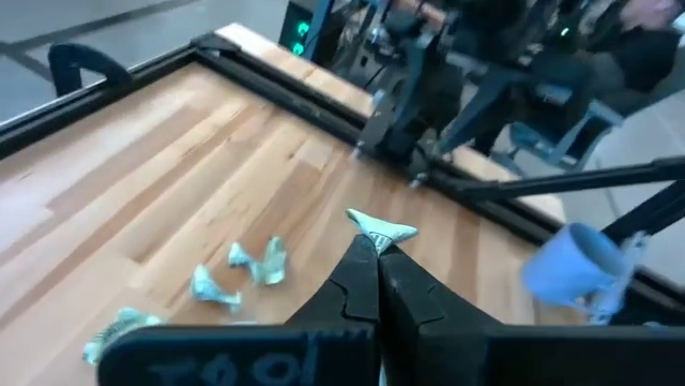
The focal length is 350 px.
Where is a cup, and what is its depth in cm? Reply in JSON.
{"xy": [579, 264], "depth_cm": 44.3}
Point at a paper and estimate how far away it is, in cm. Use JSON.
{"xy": [93, 349], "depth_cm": 26.2}
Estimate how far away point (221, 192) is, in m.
0.42
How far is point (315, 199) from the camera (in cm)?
47.0
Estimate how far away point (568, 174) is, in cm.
51.7
